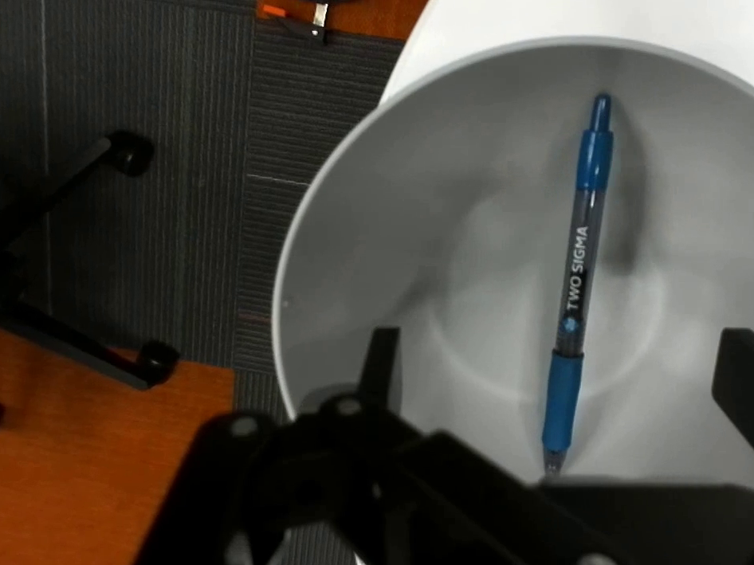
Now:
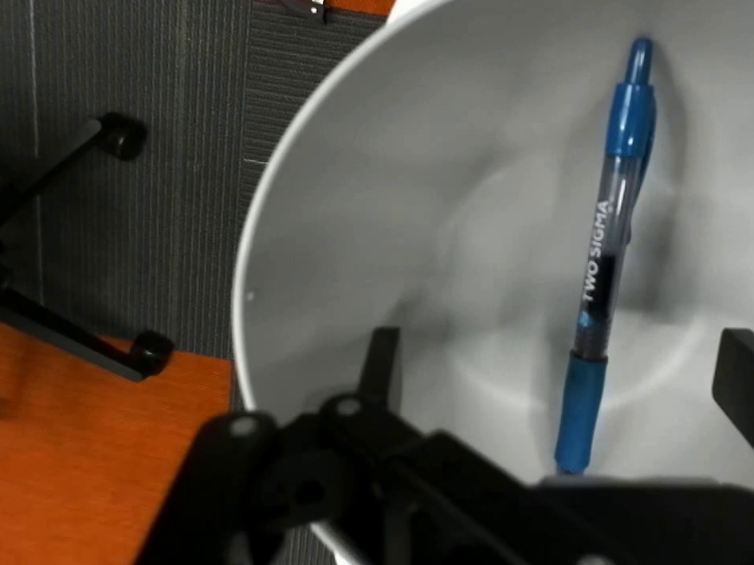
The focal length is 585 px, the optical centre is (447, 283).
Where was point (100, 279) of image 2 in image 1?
[107, 291]
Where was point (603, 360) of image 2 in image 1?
[580, 356]
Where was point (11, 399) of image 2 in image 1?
[19, 409]
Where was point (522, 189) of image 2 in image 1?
[508, 210]
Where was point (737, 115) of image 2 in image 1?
[681, 151]
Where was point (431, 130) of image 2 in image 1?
[432, 165]
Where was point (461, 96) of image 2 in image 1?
[456, 138]
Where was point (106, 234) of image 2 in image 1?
[113, 247]
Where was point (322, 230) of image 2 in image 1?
[344, 248]
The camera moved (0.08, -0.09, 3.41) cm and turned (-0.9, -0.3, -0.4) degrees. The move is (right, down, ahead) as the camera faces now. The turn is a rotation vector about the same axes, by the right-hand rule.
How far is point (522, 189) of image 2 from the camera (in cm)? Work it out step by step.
Match in image 1: (508, 210)
Lens distortion: small
Without the rotation = (508, 210) rotated by (0.9, 0.3, 0.4) degrees = (512, 201)
Disparity in y = 201 - 189 = 12 px
Pixels from centre = 201 - 283 = -82 px
Depth = (focal length * move down - pixels from centre * move ahead) / disparity = (585 * (-0.09) - (-82) * 3.41) / 12 = (-52.65 - (-279.62)) / 12 = 226.97 / 12 = 18.9 cm
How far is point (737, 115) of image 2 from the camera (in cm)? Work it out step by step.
Match in image 1: (681, 151)
Lens distortion: small
Without the rotation = (681, 151) rotated by (0.9, 0.3, 0.4) degrees = (686, 143)
Disparity in x = 686 - 737 = -51 px
Pixels from centre = 686 - 447 = 239 px
Depth = (focal length * move right - pixels from centre * move ahead) / disparity = (585 * 0.08 - 239 * 3.41) / (-51) = (46.8 - 814.99) / (-51) = -768.19 / (-51) = 15.1 cm
